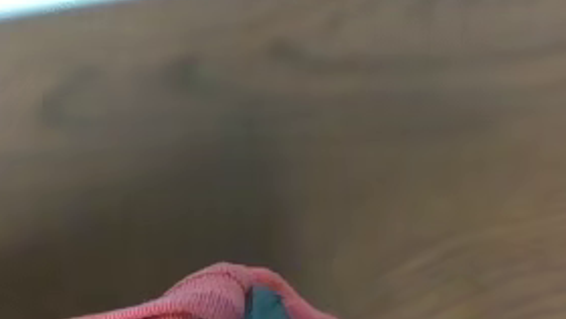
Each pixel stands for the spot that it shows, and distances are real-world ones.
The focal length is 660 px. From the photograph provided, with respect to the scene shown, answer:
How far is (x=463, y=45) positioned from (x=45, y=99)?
11.75 inches

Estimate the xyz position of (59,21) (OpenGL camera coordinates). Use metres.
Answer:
(-0.166, 0.103, -0.468)

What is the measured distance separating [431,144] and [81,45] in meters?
0.254

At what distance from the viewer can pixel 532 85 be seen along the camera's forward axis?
46.5 centimetres

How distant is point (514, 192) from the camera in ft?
1.420

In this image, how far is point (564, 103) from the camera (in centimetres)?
46.0

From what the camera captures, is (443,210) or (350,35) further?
(350,35)

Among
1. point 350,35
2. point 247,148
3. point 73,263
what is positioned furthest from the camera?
point 350,35

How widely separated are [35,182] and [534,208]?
31.9 cm

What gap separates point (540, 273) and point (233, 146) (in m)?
0.203

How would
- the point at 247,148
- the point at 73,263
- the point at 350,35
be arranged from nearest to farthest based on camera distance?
1. the point at 73,263
2. the point at 247,148
3. the point at 350,35

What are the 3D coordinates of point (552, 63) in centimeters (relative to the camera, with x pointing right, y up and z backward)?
(18.9, 6.9, -47.3)

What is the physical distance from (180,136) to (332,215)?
0.112 meters

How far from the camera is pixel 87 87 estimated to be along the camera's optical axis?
44.7 cm

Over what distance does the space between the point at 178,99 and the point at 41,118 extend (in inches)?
3.73

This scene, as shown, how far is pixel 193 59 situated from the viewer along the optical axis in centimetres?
46.0

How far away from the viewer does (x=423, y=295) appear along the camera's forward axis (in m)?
0.403

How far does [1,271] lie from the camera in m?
0.394

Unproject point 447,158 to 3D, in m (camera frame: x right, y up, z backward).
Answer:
(0.106, 0.002, -0.439)

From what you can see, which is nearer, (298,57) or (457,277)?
(457,277)

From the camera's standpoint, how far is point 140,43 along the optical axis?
0.464 m

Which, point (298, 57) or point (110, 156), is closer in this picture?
point (110, 156)

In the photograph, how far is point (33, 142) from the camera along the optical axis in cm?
42.8
